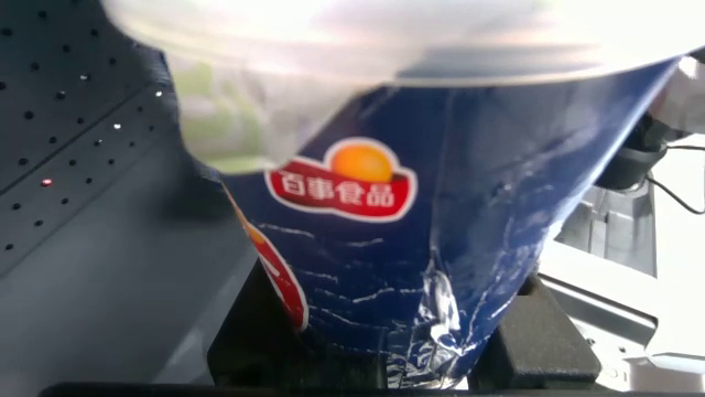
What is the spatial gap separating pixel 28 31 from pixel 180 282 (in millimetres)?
196

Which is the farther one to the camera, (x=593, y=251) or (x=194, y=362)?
(x=593, y=251)

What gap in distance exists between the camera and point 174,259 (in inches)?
11.56

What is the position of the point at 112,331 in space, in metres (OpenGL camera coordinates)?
(-0.172, -0.092, -0.260)

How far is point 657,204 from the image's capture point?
0.50 m

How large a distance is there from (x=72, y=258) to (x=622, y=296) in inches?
21.92

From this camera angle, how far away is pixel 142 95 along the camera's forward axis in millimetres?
332

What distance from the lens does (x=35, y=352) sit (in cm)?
25.1

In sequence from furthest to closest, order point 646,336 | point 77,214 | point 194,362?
point 646,336
point 77,214
point 194,362

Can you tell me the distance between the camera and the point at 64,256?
11.47 inches

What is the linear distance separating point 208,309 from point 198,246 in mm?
56

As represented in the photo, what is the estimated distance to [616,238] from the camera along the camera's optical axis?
48.4cm

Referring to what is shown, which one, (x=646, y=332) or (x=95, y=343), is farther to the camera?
(x=646, y=332)

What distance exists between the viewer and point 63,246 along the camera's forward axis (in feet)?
0.97

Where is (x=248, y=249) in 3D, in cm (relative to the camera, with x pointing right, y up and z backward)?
(-8.6, -3.8, -30.3)

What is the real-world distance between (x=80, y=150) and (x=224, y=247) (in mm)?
143

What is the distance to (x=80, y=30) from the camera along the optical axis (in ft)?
0.87

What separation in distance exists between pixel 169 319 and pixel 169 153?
6.61 inches

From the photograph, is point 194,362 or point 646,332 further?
point 646,332

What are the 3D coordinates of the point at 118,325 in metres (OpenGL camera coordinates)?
(-0.169, -0.088, -0.262)

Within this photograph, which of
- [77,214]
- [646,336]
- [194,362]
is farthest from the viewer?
[646,336]

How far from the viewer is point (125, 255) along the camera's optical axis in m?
0.29

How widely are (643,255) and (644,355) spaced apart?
0.14 metres
